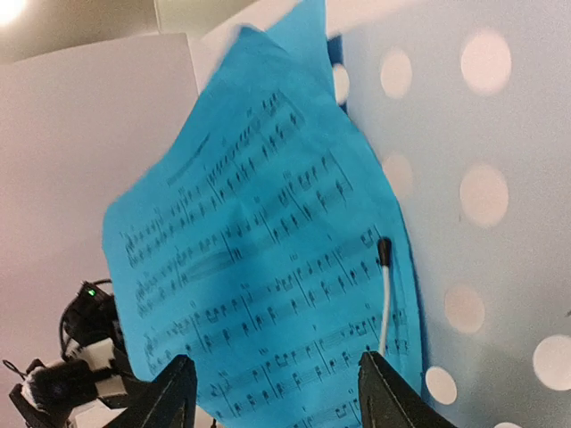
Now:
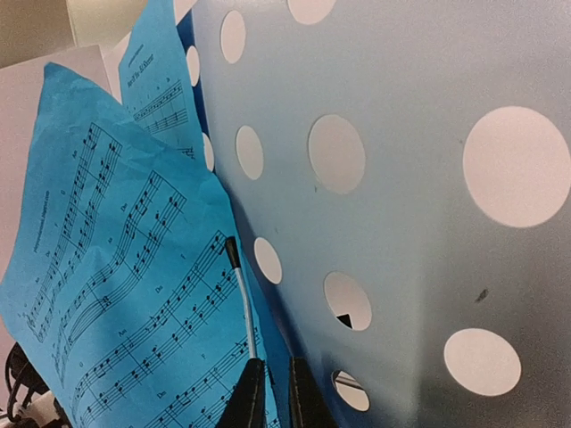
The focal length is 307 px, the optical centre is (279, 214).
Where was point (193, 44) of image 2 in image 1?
[341, 62]
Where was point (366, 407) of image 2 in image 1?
[452, 400]
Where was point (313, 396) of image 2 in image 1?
on the gripper
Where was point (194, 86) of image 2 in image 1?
[338, 102]
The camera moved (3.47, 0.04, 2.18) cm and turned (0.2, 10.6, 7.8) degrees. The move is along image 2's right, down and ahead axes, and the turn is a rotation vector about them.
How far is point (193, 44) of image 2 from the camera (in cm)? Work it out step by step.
In image 1: (341, 62)
Lens distortion: too large to triangulate
Depth by eye ≈ 12.1 cm
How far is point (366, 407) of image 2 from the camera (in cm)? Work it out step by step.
In image 1: (452, 400)
Lens distortion: too large to triangulate
Depth by eye ≈ 9.4 cm
